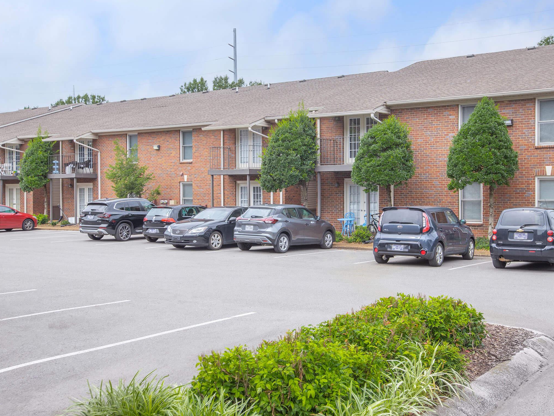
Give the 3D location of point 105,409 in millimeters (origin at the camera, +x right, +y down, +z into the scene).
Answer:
(-1194, 1405, 4073)

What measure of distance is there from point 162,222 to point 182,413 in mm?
18200

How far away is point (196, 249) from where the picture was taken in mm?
19853

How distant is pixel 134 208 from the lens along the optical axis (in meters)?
24.2

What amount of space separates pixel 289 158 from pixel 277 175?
0.89m

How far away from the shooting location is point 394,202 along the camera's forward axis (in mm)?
23307

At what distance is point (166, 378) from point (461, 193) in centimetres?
1831

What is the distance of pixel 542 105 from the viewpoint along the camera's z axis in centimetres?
2031

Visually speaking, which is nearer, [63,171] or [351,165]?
[351,165]

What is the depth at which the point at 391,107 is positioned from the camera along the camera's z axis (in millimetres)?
23141

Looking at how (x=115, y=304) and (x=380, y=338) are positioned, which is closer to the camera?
(x=380, y=338)

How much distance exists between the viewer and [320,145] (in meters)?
25.1

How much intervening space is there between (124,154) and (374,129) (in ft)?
46.2

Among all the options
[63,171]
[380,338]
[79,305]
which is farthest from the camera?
[63,171]

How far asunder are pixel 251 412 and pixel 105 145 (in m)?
30.8

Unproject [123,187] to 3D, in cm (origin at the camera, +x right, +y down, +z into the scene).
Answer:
(-758, -101, 2886)

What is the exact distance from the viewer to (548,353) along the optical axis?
6.52 metres

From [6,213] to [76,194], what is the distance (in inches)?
206

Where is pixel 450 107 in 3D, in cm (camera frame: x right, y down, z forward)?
(650, -376, 2196)

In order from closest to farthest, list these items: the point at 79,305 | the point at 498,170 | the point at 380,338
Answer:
the point at 380,338
the point at 79,305
the point at 498,170

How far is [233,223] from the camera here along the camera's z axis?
65.7ft

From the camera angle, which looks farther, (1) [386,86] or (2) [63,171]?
(2) [63,171]

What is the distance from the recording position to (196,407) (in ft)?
12.7
